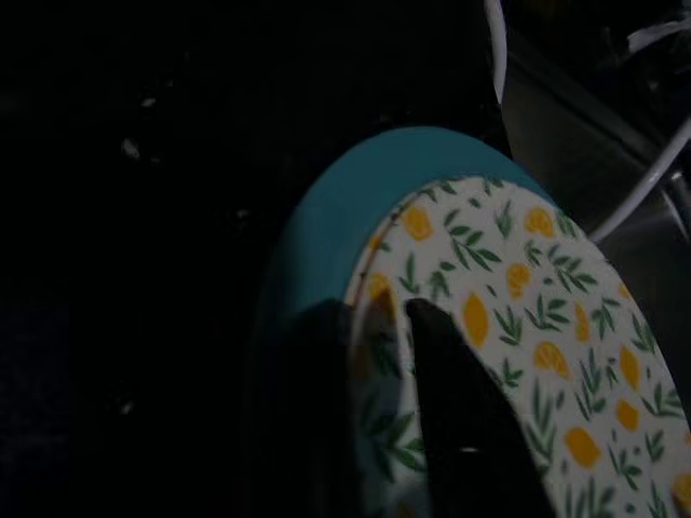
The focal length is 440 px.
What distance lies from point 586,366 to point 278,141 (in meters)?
0.149

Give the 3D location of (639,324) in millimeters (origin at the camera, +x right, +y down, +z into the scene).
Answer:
(129, 30, 195)

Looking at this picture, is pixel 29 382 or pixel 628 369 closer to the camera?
pixel 29 382

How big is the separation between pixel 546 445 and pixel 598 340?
60 millimetres

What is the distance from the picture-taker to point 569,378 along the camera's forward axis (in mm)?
165

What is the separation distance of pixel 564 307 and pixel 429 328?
0.105 metres

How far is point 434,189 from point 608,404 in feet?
0.413

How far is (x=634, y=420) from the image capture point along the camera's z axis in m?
0.195

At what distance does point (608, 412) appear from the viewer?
18.7 centimetres

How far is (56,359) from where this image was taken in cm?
9.2

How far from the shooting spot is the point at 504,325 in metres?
0.152

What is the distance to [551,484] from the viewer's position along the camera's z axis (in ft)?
0.487

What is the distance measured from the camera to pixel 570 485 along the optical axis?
15.3 cm

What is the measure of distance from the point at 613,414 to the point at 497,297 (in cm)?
8.8

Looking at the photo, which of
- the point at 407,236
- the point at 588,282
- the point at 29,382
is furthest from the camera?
the point at 588,282

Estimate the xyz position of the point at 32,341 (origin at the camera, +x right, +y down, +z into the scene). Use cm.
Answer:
(-6.5, 1.7, 9.0)

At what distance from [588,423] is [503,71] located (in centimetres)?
21.6

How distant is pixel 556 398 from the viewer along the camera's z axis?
154 millimetres

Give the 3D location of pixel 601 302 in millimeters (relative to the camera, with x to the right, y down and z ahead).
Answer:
(109, 19, 189)

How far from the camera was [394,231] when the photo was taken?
0.132m

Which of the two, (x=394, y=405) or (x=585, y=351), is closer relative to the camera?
(x=394, y=405)

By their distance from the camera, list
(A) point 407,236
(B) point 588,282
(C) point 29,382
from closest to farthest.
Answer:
(C) point 29,382 → (A) point 407,236 → (B) point 588,282
